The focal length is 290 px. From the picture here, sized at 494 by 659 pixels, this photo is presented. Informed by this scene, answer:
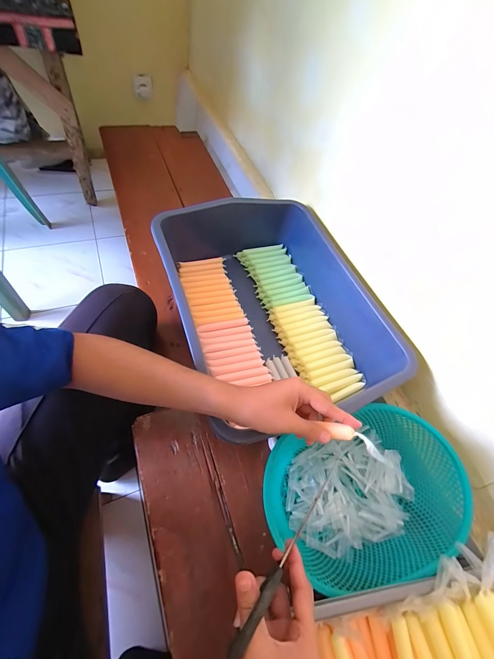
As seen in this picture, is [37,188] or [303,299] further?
[37,188]

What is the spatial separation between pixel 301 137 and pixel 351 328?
585mm

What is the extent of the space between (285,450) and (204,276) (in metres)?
0.418

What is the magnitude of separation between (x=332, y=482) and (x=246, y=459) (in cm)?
15.0

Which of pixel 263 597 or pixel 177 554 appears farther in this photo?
pixel 177 554

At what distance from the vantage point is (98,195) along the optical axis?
1.314m

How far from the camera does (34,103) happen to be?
42.04 inches

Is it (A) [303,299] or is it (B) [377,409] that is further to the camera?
(A) [303,299]

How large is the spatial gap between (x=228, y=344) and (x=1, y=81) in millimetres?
1107

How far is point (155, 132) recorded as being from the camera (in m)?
1.038

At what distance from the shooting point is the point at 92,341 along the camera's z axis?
1.261ft

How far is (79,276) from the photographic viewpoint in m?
1.037

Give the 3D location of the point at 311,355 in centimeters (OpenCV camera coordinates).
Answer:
(13.5, 5.5, 60.5)

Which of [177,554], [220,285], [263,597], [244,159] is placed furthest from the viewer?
[244,159]

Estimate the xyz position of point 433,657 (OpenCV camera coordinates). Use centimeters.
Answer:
(21.8, 38.3, 33.9)

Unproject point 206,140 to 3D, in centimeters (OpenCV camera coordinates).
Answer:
(-15.4, -71.9, 110.6)

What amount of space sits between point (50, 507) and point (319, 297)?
0.639m

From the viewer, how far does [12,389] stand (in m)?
0.357

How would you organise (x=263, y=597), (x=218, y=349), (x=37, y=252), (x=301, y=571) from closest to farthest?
(x=263, y=597) < (x=301, y=571) < (x=218, y=349) < (x=37, y=252)

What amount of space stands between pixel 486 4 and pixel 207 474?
3.502ft

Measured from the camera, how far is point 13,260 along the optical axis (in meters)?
1.053

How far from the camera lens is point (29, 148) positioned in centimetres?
112.6

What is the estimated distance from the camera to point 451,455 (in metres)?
0.458
